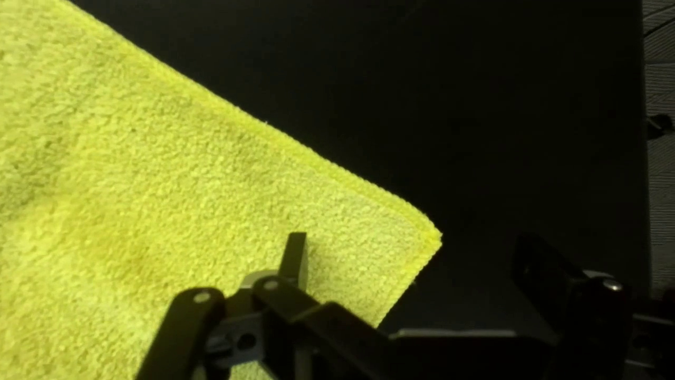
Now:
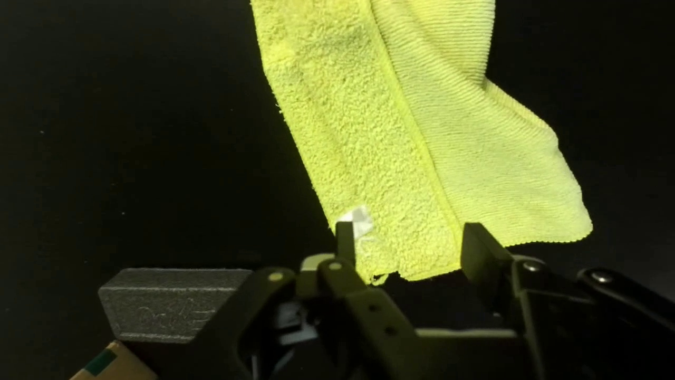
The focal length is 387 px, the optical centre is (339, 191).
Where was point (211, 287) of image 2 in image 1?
out of view
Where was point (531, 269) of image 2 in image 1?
on the gripper
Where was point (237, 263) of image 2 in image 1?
out of view
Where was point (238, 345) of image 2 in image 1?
on the gripper
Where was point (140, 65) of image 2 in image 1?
out of view
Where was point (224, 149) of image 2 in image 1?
out of view
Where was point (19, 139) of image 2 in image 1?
out of view
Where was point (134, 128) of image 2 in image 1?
out of view
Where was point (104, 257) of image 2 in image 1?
out of view
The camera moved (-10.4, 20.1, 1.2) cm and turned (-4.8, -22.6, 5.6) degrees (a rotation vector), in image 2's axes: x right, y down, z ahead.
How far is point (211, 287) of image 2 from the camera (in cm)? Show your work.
Same point in image 1: out of view, so can't triangulate
Depth: about 28.5 cm
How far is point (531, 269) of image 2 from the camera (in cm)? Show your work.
Same point in image 1: it moves with the camera, so can't triangulate
Depth: about 12.2 cm
